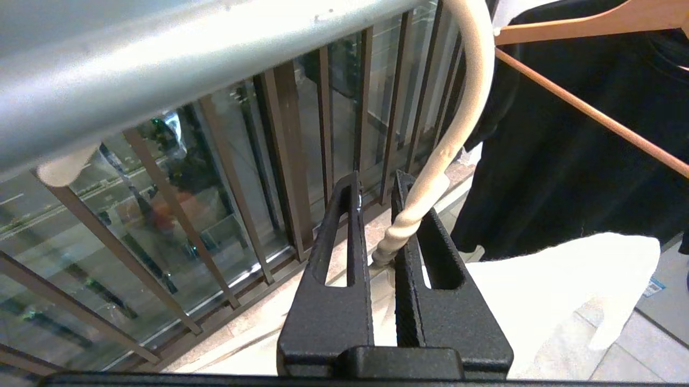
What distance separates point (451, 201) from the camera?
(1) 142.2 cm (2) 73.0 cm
(1)

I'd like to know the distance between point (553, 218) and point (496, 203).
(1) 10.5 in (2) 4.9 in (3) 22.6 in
(2)

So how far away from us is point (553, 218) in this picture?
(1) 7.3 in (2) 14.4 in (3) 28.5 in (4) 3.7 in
(3)

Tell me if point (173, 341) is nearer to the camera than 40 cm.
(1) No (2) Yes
(1)

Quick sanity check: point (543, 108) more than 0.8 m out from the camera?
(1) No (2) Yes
(1)

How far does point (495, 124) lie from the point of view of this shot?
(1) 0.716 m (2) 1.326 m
(1)

